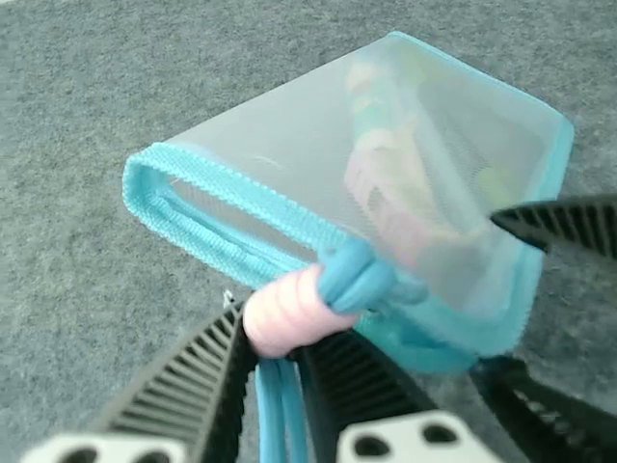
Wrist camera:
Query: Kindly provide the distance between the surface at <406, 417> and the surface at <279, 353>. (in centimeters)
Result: 3.8 cm.
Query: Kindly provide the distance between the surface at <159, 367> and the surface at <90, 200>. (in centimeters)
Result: 18.6 cm.
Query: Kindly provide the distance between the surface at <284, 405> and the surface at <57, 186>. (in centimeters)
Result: 21.0 cm.
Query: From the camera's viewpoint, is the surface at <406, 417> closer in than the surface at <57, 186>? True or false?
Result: True.
